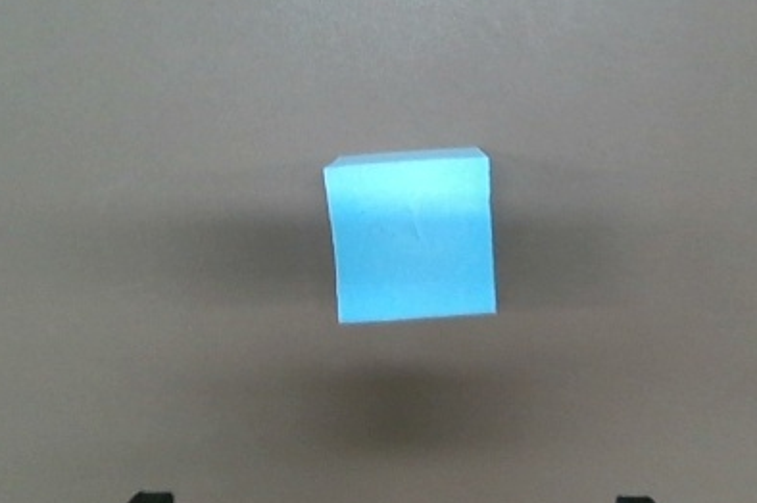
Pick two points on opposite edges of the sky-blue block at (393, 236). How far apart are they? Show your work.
Physical size ≈ 5.9 cm
Endpoints: (333, 240), (490, 230)
Size in pixels = √((490 − 333)² + (240 − 230)²) = 157 px
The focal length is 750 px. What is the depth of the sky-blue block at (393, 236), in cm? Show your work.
Distance from the camera = focal length × physical size ÷ size in pixels = 750 × 5.9 ÷ 157 = 28.2 cm
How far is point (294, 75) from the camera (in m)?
0.321
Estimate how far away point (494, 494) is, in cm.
36.2
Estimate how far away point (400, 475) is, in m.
0.358
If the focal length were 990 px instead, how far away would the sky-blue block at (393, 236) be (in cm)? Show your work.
Distance from the camera = focal length × physical size ÷ size in pixels = 990 × 5.9 ÷ 157 = 37.2 cm
